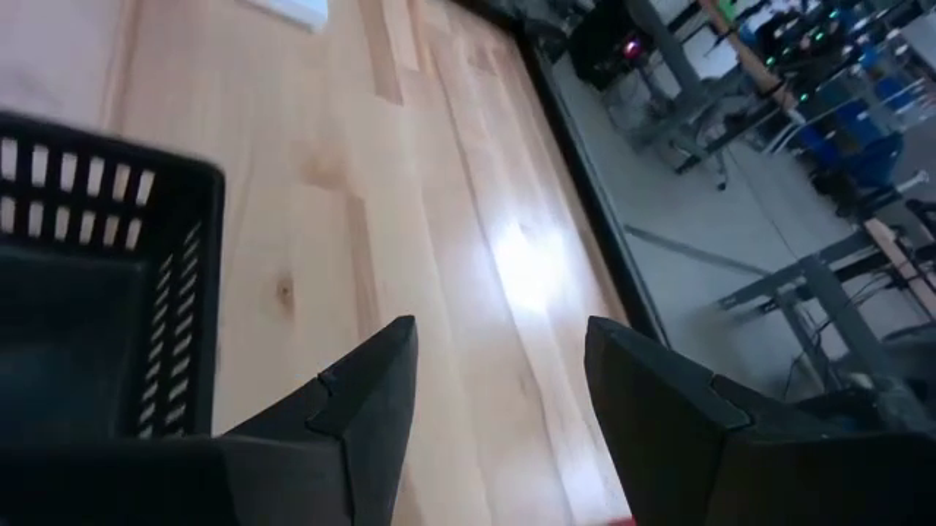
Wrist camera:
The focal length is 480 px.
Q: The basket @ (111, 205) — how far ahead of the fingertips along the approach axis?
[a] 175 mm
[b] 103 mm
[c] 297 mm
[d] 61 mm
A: [d] 61 mm
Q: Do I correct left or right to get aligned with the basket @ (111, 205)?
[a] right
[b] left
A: [b] left
